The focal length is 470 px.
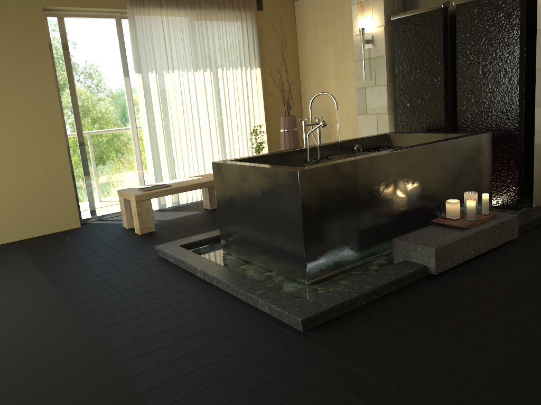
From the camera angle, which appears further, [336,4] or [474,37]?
[336,4]

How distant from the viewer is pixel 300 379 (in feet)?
6.52

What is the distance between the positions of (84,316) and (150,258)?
3.45ft

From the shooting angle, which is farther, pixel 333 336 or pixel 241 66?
pixel 241 66

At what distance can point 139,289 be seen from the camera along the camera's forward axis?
3.17 m

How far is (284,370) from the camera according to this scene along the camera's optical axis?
207 centimetres

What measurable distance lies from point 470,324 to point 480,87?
2.71 m

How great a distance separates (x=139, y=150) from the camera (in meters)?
5.63

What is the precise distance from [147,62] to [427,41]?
3.05 metres

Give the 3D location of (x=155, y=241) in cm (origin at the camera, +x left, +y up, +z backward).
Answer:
(106, -42, -433)

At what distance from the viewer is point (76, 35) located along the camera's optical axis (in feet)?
16.7

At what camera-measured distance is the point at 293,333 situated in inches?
94.2

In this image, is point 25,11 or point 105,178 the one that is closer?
point 25,11

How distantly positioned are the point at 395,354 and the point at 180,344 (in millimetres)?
1059

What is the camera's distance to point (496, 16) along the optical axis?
13.3 feet

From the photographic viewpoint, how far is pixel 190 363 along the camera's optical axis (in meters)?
2.19

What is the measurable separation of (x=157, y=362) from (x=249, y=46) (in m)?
4.77

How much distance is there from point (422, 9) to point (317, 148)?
6.02ft

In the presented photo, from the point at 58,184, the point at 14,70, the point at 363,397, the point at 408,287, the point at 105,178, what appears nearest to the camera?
the point at 363,397

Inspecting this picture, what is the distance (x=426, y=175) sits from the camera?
3512 millimetres

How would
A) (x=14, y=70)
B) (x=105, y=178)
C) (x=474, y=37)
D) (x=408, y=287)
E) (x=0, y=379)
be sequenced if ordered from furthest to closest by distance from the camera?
(x=105, y=178), (x=14, y=70), (x=474, y=37), (x=408, y=287), (x=0, y=379)

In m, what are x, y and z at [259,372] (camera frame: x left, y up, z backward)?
(0.05, -0.78, -2.07)

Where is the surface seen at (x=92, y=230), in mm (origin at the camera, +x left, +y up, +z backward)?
(1880, -374, -4954)
